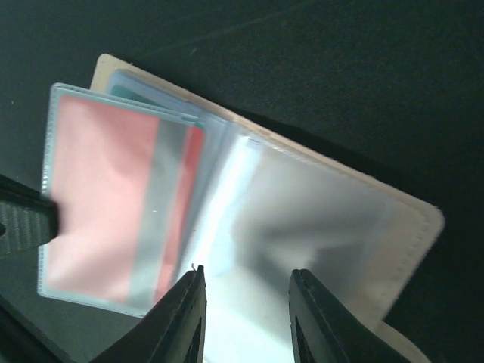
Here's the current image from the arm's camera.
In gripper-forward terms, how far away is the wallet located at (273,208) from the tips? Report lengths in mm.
20mm or so.
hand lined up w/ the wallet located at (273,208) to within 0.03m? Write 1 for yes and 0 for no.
1
